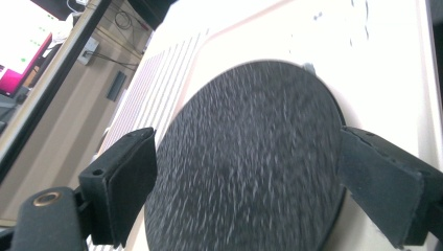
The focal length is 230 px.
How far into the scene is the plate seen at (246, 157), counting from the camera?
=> The distance between the lens and the plate seen at (246, 157) is 18.5 centimetres.
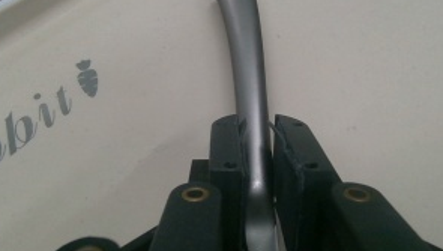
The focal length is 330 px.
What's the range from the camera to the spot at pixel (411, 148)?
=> The spot at pixel (411, 148) is at a depth of 12.5 centimetres.
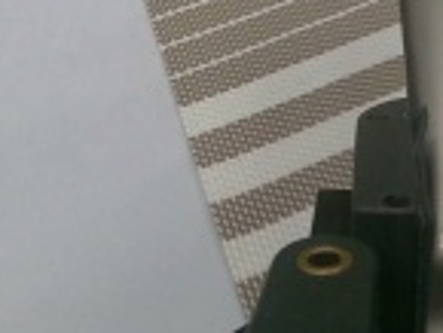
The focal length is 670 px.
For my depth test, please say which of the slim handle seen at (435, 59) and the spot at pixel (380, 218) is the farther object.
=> Comparing the slim handle seen at (435, 59) with the spot at pixel (380, 218), the object at greater depth is the slim handle seen at (435, 59).
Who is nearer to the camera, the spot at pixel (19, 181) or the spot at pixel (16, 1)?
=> Of the spot at pixel (19, 181) and the spot at pixel (16, 1), the camera is closer to the spot at pixel (19, 181).
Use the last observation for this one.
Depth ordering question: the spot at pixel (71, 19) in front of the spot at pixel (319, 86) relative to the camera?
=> No
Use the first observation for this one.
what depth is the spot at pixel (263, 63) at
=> Along the camera's viewing axis, the spot at pixel (263, 63) is 21.8 centimetres out.
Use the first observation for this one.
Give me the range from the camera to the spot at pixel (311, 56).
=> The spot at pixel (311, 56) appears at a camera distance of 21.0 centimetres.
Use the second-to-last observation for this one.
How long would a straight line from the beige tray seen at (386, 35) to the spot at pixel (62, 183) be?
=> The beige tray seen at (386, 35) and the spot at pixel (62, 183) sit about 15.4 centimetres from each other.
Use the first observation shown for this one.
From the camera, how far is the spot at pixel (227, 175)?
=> The z-distance from the camera to the spot at pixel (227, 175) is 18.9 centimetres.
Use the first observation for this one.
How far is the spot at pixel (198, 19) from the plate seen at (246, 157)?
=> The estimated distance from the plate seen at (246, 157) to the spot at pixel (198, 19) is 35.3 centimetres.
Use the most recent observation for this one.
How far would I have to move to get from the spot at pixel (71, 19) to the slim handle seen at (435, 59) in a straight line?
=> The estimated distance from the slim handle seen at (435, 59) to the spot at pixel (71, 19) is 15.1 centimetres.
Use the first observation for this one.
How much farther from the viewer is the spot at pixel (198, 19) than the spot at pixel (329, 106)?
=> The difference in camera distance, the spot at pixel (198, 19) minus the spot at pixel (329, 106), is 28.5 centimetres.
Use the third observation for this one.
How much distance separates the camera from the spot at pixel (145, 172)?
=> From where the picture was taken, the spot at pixel (145, 172) is about 18.8 centimetres away.
